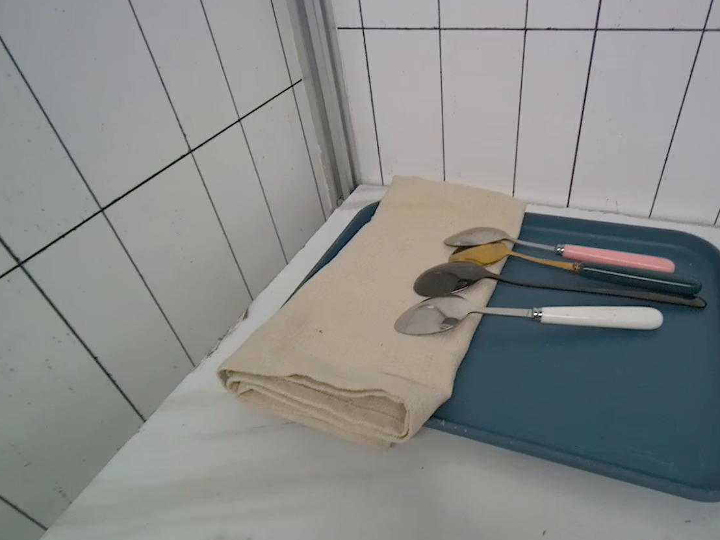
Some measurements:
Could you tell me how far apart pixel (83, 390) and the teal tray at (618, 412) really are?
36.5 centimeters
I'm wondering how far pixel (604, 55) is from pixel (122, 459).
46.2 centimeters
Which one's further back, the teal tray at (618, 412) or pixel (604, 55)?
pixel (604, 55)
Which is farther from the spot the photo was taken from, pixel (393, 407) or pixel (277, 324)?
pixel (277, 324)
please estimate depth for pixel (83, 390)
33.4 centimeters
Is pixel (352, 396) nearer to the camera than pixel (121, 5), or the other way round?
pixel (352, 396)
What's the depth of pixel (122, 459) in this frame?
26.4 centimeters
